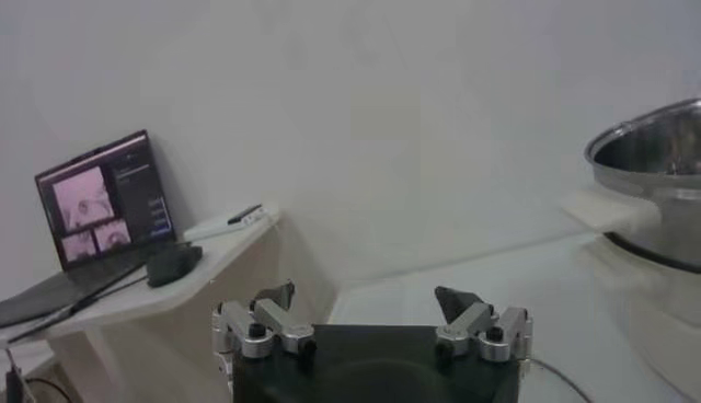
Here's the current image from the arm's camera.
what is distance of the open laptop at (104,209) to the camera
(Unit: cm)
Approx. 84.1 centimetres.

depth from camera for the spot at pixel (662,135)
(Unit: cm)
Approx. 39.2 centimetres.

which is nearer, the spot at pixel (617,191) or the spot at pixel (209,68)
The spot at pixel (617,191).

